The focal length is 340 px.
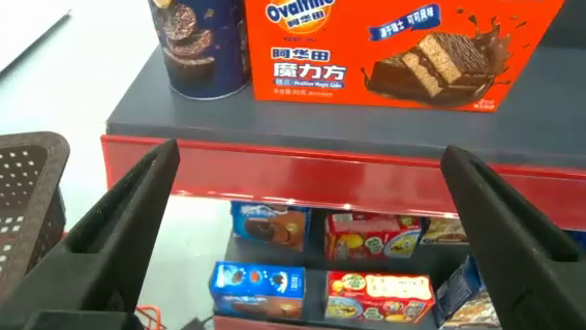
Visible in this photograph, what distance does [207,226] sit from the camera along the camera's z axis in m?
1.171

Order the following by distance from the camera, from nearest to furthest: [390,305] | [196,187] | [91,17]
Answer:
[196,187], [390,305], [91,17]

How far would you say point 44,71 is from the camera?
5.738ft

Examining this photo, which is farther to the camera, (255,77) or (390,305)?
(390,305)

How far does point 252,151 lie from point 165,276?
0.976m

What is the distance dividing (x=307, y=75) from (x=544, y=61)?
21.2cm

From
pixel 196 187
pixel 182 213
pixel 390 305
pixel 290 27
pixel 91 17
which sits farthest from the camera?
pixel 91 17

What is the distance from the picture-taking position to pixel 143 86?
27.0 centimetres

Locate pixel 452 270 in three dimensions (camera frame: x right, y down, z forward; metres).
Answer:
(0.272, 0.181, 0.583)

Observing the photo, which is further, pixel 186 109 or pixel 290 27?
pixel 186 109

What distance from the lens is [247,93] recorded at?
26.3cm

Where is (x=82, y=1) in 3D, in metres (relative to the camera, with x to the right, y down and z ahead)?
(-1.360, -1.053, 2.164)

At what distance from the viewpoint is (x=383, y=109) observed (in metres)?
0.253

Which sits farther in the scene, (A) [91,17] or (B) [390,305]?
(A) [91,17]

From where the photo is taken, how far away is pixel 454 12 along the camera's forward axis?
20.2cm

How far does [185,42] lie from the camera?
227 mm

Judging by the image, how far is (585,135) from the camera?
0.240 metres

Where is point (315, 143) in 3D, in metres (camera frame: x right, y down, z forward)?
(0.015, -0.015, 0.234)

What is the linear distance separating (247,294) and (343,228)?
0.182 metres

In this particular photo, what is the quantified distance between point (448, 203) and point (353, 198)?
0.064m

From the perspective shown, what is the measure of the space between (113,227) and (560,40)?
0.393 meters

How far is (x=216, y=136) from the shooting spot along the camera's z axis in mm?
237

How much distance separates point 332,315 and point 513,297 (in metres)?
0.474
